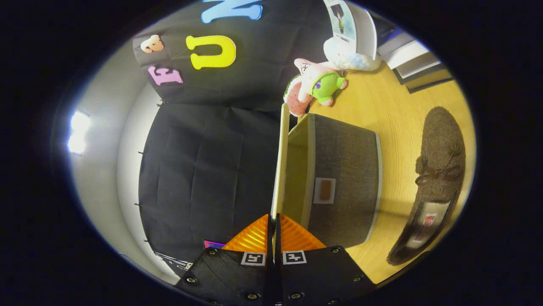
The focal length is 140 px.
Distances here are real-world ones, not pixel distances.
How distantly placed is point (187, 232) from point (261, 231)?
1.239 metres

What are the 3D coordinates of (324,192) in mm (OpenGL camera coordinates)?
(67, -53, -175)

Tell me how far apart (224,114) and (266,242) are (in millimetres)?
1267

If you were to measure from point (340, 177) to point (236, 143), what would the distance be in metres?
1.031

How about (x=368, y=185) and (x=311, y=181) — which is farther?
(x=368, y=185)

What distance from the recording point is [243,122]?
3.777ft

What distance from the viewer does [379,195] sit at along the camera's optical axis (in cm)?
20.2

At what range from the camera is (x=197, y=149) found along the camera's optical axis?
1.058 meters

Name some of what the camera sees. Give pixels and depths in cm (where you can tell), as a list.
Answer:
- storage box [343, 178]: 18.7 cm
- soft shoe [437, 178]
- thin lid [281, 170]

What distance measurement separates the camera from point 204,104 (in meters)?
1.114

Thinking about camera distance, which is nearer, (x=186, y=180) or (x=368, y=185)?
(x=368, y=185)

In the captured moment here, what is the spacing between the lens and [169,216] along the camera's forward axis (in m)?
0.849

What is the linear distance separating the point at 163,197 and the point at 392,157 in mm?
1436

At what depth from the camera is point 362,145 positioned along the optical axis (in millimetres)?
210

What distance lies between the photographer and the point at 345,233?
6.82 inches

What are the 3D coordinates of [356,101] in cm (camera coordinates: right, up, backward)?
(22.7, 18.2, -31.1)

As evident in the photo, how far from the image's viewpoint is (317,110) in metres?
0.569

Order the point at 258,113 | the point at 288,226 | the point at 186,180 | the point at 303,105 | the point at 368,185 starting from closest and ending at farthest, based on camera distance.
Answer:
the point at 288,226 < the point at 368,185 < the point at 303,105 < the point at 186,180 < the point at 258,113
